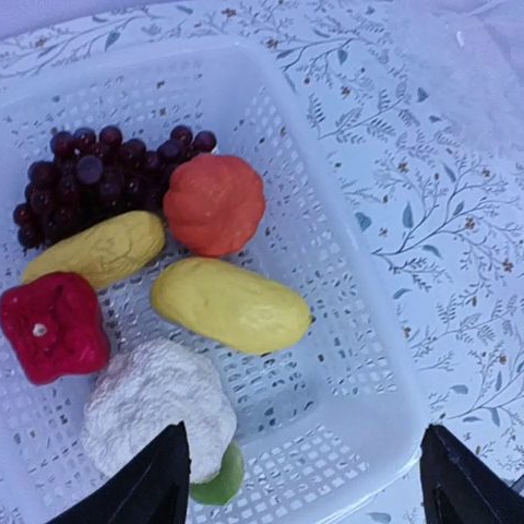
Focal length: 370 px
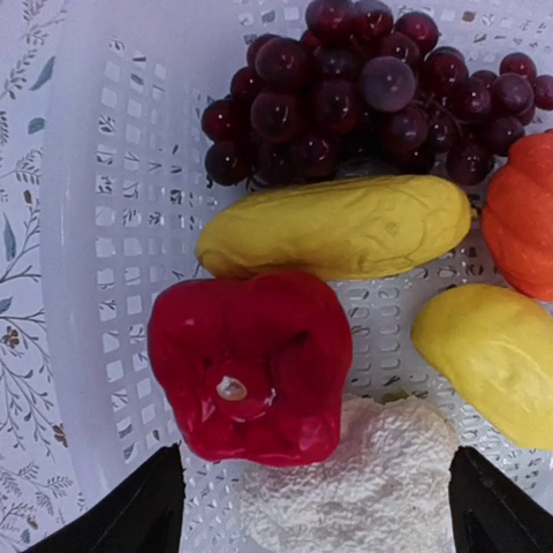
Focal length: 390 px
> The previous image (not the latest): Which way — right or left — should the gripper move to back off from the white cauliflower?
right
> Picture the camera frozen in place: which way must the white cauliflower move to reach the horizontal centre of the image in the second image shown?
left
